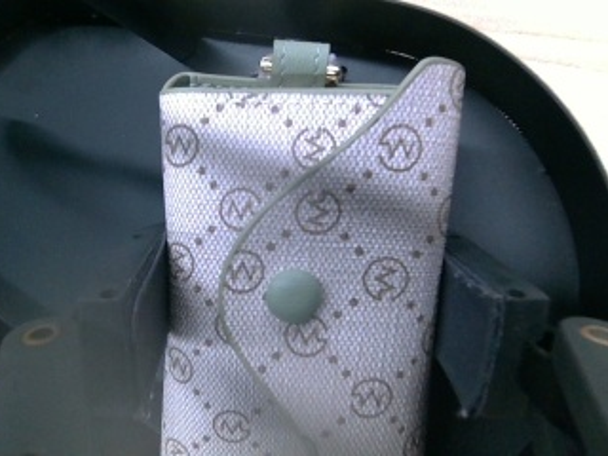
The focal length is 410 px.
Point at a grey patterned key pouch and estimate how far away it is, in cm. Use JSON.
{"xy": [308, 166], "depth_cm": 7.4}
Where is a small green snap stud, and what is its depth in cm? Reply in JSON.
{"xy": [291, 297], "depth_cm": 7.7}
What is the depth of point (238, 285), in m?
0.079
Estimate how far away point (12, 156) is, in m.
0.202
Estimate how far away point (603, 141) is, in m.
0.102
